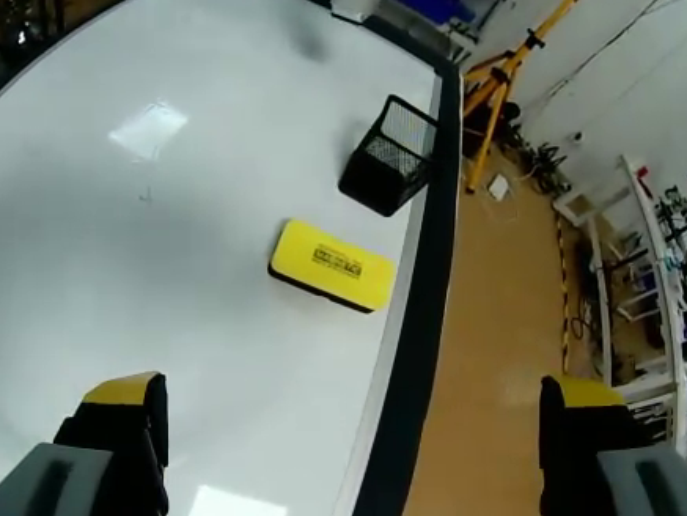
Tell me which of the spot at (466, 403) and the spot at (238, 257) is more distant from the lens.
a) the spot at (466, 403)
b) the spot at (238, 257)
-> a
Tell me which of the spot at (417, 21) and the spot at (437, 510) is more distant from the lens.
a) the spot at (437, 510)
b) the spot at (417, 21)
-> b
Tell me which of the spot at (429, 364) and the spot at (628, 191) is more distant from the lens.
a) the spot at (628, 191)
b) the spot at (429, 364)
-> a
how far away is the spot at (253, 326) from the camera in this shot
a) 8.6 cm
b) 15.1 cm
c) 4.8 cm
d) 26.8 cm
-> d
